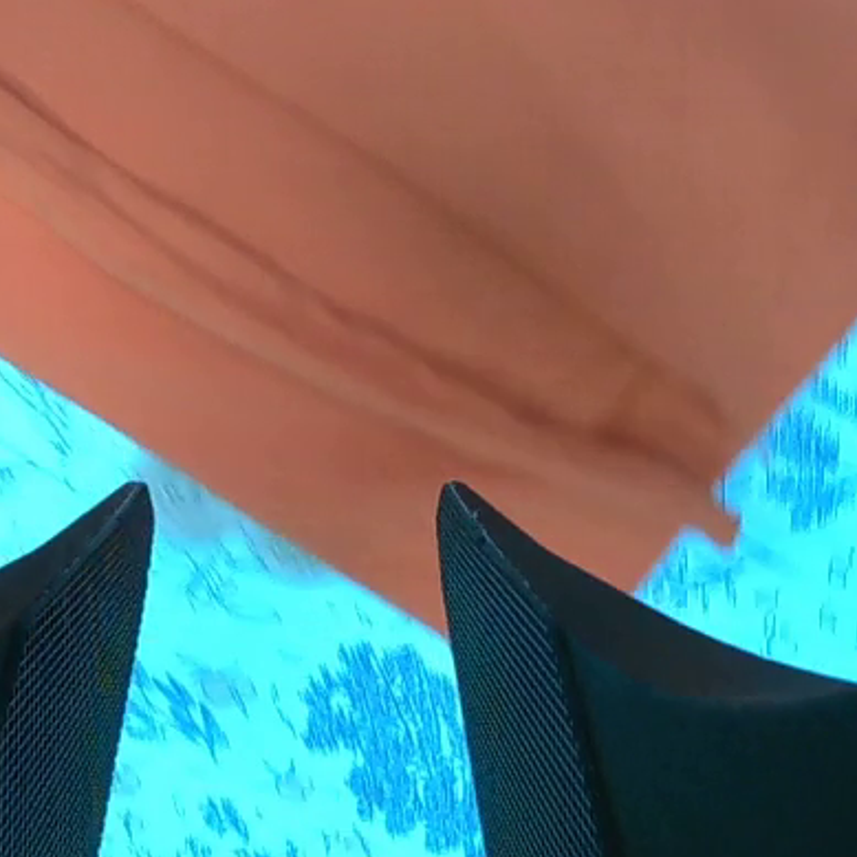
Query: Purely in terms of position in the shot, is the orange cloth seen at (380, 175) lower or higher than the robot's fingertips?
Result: higher
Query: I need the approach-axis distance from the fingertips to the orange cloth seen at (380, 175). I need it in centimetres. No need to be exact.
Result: 13 centimetres
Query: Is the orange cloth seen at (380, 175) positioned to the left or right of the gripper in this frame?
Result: right
